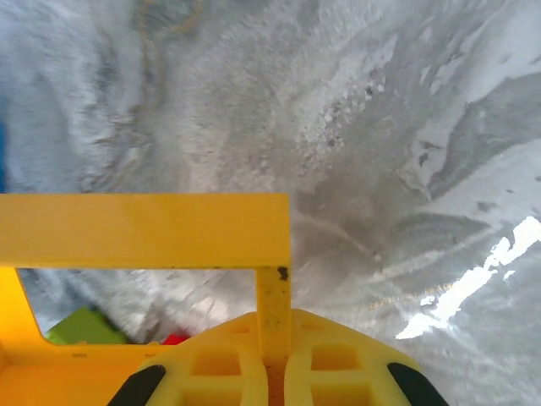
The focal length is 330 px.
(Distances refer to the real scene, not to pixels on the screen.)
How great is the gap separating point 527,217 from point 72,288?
0.628 feet

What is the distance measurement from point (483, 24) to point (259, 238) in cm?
6.9

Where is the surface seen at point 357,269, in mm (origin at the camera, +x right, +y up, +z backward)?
(27, -21, -105)

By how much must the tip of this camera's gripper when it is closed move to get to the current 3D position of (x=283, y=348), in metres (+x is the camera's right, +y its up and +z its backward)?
(0.001, 0.006, 0.027)

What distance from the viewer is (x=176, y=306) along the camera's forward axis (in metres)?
0.143

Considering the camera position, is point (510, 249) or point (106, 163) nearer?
point (510, 249)

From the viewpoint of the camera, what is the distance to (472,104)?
79mm

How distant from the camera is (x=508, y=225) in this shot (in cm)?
8.5

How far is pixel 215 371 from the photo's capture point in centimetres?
7.2

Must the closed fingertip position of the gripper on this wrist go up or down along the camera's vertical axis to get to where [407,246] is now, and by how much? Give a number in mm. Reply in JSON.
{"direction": "up", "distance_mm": 23}

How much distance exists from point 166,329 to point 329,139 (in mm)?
115

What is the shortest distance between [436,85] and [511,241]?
4.6 centimetres

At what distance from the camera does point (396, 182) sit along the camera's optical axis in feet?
0.300

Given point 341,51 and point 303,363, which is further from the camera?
point 341,51

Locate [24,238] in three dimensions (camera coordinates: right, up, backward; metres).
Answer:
(-0.050, -0.007, -0.066)

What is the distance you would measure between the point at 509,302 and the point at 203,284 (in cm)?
10.3

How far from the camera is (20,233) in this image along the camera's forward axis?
68 mm

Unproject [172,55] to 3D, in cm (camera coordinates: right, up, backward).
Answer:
(-3.1, 4.6, -10.2)

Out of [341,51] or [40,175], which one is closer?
[341,51]

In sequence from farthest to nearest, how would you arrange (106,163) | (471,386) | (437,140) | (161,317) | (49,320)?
(49,320) → (161,317) → (106,163) → (471,386) → (437,140)

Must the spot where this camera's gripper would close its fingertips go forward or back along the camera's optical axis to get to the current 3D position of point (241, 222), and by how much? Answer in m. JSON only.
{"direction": "back", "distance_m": 0.023}

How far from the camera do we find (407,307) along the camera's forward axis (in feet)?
0.339

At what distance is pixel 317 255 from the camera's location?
0.357 ft

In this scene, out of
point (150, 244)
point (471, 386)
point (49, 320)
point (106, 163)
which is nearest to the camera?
point (150, 244)

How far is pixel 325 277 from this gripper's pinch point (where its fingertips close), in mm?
26

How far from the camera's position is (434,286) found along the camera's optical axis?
0.322ft

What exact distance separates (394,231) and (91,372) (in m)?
0.104
